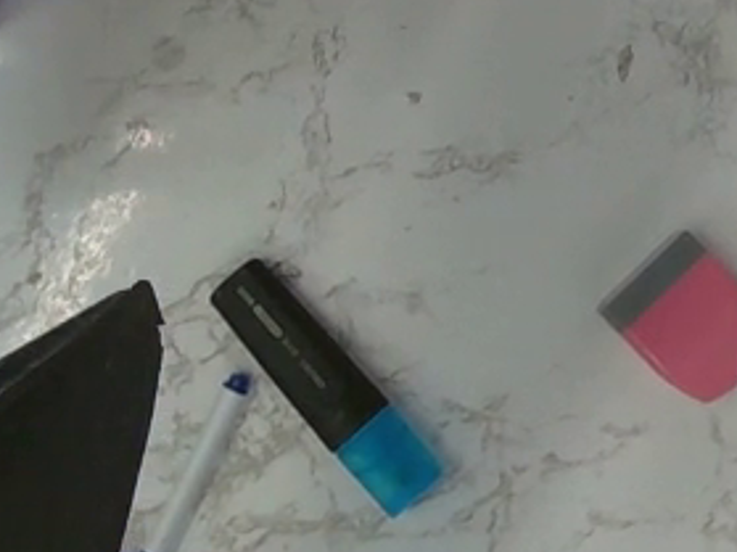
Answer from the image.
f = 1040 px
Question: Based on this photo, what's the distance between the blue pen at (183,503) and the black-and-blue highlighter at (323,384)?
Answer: ~7.0 centimeters

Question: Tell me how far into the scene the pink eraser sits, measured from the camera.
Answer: ~36.6 centimeters

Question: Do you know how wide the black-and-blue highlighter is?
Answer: ~2.6 centimeters

